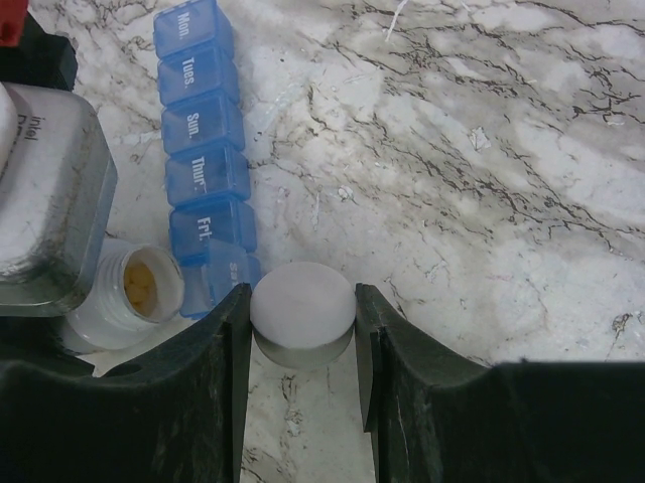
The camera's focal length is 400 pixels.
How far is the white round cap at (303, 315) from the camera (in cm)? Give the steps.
Real size ~ 3.8 cm
Edges: (303, 262), (303, 367)
Size in pixels = 367 - 262 = 105 px
Depth = focal length * real size / size in pixels = 400 * 3.8 / 105 = 14.5 cm
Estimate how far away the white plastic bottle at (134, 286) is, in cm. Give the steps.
Real size ~ 5.2 cm
Edges: (94, 352), (159, 247)
Size in pixels = sqrt((159 - 94)**2 + (352 - 247)**2) = 123 px
Depth = focal length * real size / size in pixels = 400 * 5.2 / 123 = 16.9 cm
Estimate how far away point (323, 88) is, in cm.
21.2
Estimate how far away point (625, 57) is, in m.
0.173
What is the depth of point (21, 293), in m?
0.069
